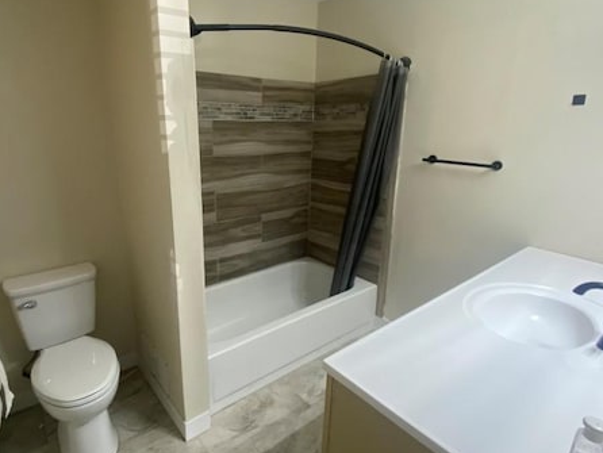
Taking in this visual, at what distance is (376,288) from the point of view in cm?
260

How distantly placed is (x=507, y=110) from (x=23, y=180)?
240 cm

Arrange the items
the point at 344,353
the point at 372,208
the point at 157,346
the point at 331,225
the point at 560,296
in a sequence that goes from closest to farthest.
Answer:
1. the point at 344,353
2. the point at 560,296
3. the point at 157,346
4. the point at 372,208
5. the point at 331,225

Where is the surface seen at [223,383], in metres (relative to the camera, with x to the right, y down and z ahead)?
(-0.41, 0.82, 1.83)

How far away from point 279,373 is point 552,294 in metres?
1.41

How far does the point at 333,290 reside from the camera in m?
2.58

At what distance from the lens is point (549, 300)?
4.91 feet

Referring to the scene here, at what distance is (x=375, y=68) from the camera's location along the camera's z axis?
2348 millimetres

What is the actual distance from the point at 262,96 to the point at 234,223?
0.92 meters

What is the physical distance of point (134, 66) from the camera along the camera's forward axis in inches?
53.6

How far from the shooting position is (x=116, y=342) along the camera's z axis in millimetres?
2033

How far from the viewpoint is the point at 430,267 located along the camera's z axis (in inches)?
93.3

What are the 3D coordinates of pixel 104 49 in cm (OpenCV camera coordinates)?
(-97, -87, 161)

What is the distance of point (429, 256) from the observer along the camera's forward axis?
92.8 inches

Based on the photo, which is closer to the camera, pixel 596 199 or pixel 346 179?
pixel 596 199

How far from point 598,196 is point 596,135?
0.26 m

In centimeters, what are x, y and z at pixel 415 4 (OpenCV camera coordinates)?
(63, -127, 212)

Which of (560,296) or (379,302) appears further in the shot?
(379,302)

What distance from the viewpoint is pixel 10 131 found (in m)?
1.47

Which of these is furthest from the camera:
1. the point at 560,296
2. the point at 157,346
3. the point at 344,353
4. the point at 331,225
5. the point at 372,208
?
the point at 331,225

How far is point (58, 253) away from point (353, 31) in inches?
89.3

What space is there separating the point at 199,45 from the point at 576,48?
188cm
